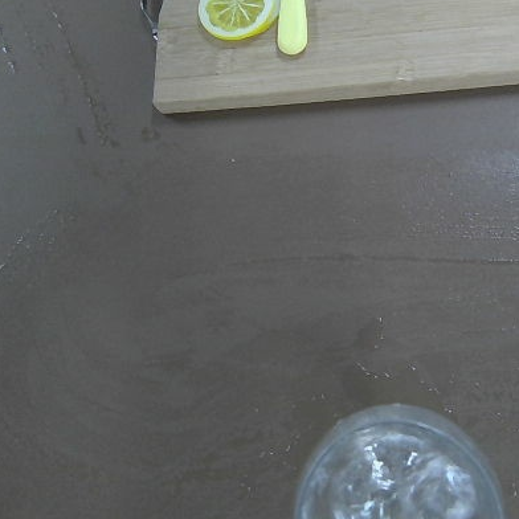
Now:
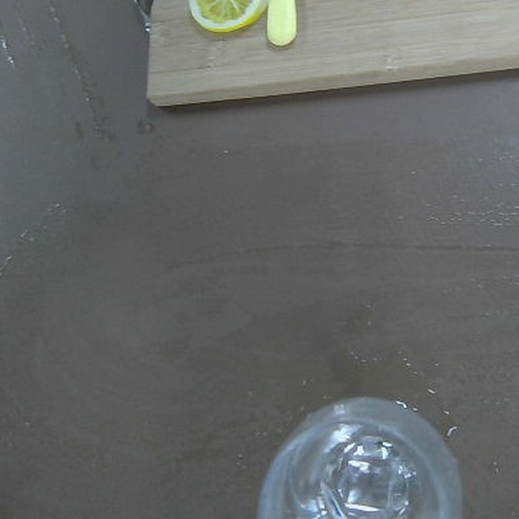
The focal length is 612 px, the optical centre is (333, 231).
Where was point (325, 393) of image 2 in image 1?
[335, 411]
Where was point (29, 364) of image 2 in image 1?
[20, 378]
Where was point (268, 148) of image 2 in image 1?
[276, 158]
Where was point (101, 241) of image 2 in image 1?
[100, 250]
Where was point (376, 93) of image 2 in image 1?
[388, 104]
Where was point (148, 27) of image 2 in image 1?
[155, 33]
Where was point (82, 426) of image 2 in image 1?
[75, 445]
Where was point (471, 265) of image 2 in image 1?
[486, 279]
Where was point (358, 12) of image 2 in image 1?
[370, 24]
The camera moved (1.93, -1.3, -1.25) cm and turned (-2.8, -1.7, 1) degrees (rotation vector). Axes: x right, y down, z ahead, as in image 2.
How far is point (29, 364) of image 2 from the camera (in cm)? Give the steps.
In image 1: (20, 378)
Lens distortion: small
With the camera's turn undone = (20, 378) rotated by (2.8, 1.7, -1) degrees = (48, 350)
Disparity in x = 48 - 29 = 19 px
Pixels from centre = 48 - 333 = -285 px
Depth = (focal length × move right - pixels from centre × move ahead) / disparity = (612 × 1.93 - (-285) × (-1.25)) / 19 = (1181.16 - 356.25) / 19 = 824.91 / 19 = 43.4 cm
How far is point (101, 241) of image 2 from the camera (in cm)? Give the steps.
In image 1: (100, 250)
Lens distortion: small
With the camera's turn undone = (100, 250) rotated by (2.8, 1.7, -1) degrees = (121, 224)
Disparity in x = 121 - 101 = 20 px
Pixels from centre = 121 - 333 = -212 px
Depth = (focal length × move right - pixels from centre × move ahead) / disparity = (612 × 1.93 - (-212) × (-1.25)) / 20 = (1181.16 - 265) / 20 = 916.16 / 20 = 45.8 cm
